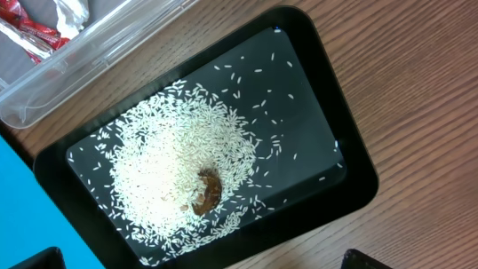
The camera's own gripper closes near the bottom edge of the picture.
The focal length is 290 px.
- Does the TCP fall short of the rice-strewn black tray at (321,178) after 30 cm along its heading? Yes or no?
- no
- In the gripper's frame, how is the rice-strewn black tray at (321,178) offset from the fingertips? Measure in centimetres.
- 12.1 cm right, 6.8 cm down, 18.6 cm forward
